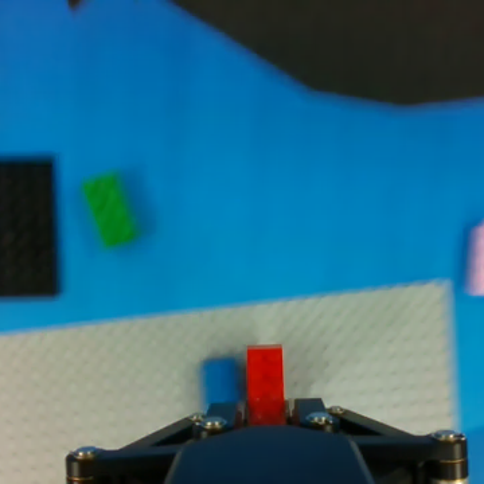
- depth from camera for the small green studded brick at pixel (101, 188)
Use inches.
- ~10.8 inches
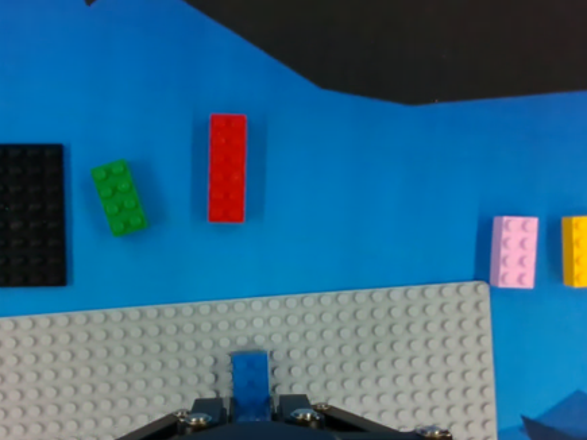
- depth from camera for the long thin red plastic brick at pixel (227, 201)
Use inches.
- ~10.8 inches
